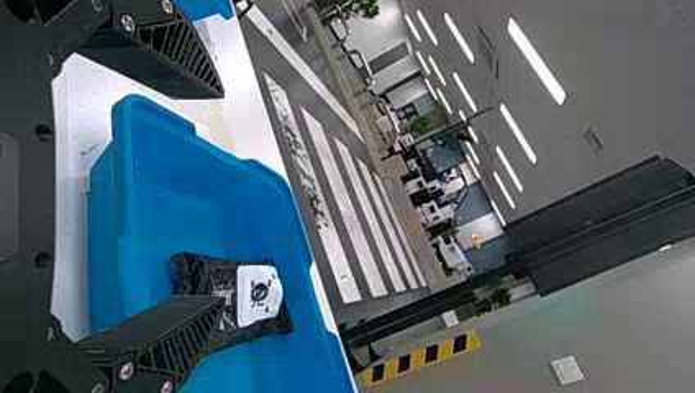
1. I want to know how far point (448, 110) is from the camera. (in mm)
8311 mm
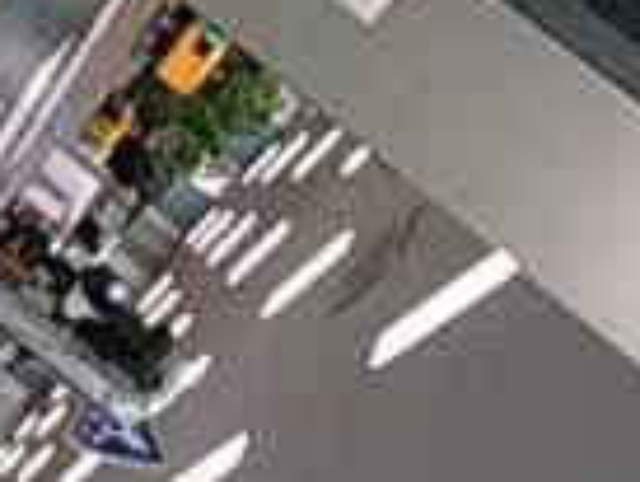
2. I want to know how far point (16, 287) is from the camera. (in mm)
3619 mm
